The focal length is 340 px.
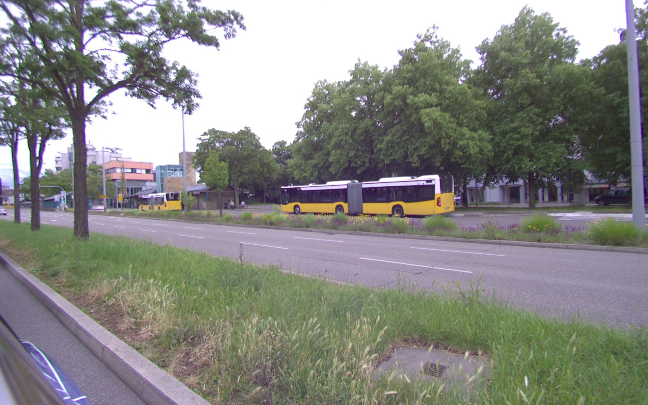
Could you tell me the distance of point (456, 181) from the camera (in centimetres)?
2985

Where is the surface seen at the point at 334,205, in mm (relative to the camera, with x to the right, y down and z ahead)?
(1383, 320, 30365)

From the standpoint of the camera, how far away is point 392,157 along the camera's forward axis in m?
27.9

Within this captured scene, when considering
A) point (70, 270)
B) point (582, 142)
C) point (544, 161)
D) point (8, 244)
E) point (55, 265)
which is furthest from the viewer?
point (582, 142)

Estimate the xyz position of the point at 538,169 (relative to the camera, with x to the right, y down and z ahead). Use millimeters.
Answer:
(16424, -2305, 25244)

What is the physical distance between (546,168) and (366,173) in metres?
15.5

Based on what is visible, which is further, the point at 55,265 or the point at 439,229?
the point at 439,229

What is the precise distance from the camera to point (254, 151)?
49272mm

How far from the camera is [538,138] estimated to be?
26.8 meters

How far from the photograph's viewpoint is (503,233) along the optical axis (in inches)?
499

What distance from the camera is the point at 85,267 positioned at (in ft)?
21.2

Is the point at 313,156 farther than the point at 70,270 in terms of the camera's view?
Yes

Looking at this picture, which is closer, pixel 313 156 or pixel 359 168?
pixel 359 168

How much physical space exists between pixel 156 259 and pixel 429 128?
20494 mm

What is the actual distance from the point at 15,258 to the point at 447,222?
15282 millimetres

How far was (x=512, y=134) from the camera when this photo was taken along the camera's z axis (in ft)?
84.3

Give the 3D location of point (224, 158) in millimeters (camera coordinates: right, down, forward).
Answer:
(-14859, -6614, 52916)

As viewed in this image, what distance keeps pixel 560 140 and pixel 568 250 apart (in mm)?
20077

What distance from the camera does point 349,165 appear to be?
34293mm

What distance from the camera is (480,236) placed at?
13171 mm

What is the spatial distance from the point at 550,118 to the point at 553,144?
325 cm

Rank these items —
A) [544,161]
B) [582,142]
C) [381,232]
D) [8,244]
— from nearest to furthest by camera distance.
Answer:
[8,244], [381,232], [544,161], [582,142]

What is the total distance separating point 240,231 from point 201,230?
299 cm
